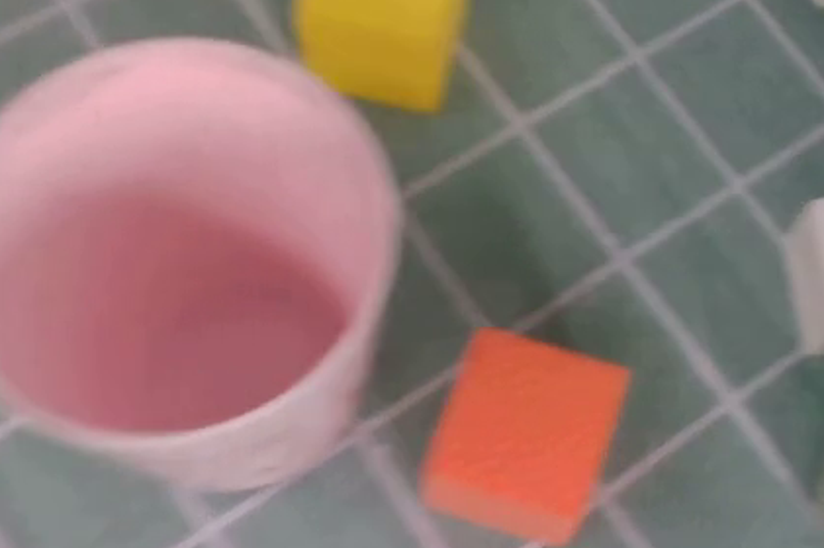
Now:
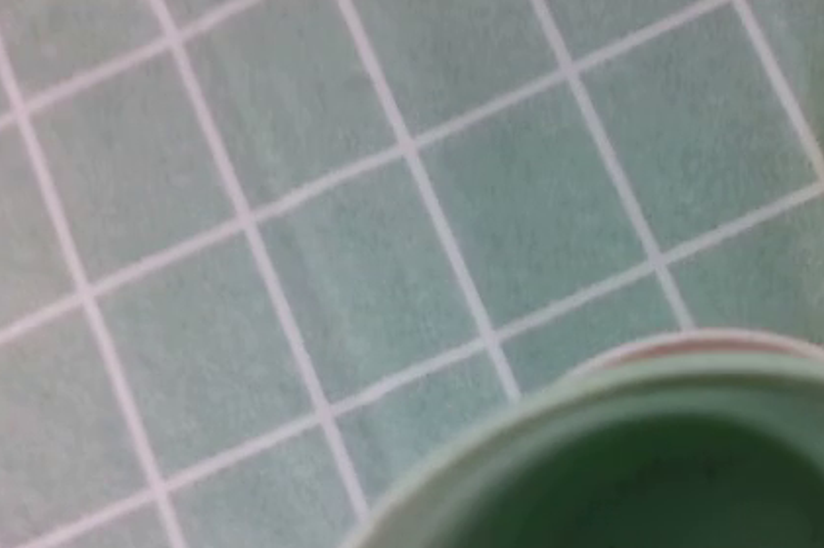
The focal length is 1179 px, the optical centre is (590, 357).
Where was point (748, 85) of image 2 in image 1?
[222, 0]
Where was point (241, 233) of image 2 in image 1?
out of view
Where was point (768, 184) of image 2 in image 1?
hidden
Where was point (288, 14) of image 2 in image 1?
out of view
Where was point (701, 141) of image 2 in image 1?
hidden
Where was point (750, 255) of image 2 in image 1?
hidden
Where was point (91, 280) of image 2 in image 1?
out of view
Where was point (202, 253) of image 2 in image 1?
out of view
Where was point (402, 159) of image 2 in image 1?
out of view
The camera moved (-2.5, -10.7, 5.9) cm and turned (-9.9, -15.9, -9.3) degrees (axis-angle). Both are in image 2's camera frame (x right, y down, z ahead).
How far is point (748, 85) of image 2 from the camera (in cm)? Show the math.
Same point in image 1: (222, 0)
Lens distortion: small
Without the rotation = (222, 0) rotated by (9.9, 15.9, 9.3) degrees = (626, -249)
Parallax in y = -249 - 85 = -334 px
Pixels from centre = -249 - 357 = -606 px
Depth = (focal length * move down - pixels from centre * move ahead) / parallax = (1179 * (-10.7) - (-606) * 5.9) / (-334) = (-12615.3 - (-3575.4)) / (-334) = -9039.9 / (-334) = 27.1 cm
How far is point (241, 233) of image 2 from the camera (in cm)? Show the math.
Same point in image 1: out of view, so can't triangulate
Depth ~ 28.3 cm
